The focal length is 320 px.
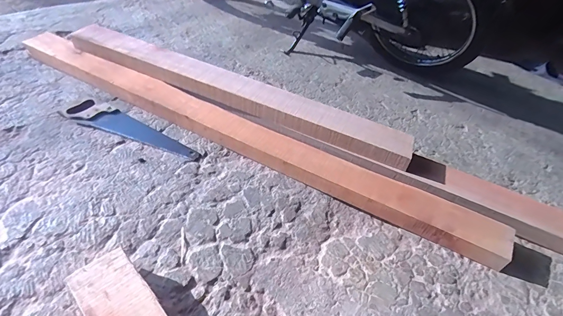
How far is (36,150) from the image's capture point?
1016mm

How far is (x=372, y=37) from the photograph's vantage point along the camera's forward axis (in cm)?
159.1

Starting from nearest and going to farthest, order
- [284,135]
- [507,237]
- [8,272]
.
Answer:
[8,272]
[507,237]
[284,135]

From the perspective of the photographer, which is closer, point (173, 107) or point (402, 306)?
point (402, 306)

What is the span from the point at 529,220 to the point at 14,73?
73.79 inches

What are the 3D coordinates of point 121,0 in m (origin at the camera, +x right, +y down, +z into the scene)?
(-0.903, -0.888, 1.826)

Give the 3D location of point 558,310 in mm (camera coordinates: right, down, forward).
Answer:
(689, 380, 806)

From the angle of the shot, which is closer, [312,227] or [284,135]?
[312,227]

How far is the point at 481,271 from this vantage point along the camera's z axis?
0.878m

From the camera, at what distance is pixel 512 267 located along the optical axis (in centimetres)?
88.0

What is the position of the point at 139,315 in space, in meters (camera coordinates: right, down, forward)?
(-0.279, 0.312, 0.639)

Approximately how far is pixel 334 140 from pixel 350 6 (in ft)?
2.279

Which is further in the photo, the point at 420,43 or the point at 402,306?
the point at 420,43

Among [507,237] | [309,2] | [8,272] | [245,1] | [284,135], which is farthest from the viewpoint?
[245,1]

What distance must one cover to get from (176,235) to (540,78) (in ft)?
6.755

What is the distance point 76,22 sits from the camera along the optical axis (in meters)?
1.606

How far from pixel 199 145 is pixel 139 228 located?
0.347m

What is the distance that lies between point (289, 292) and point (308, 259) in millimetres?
109

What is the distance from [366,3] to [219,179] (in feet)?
3.093

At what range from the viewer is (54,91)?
3.955 feet

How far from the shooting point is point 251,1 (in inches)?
78.79

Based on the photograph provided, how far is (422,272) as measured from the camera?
853 millimetres

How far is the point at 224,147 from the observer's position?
1104 millimetres
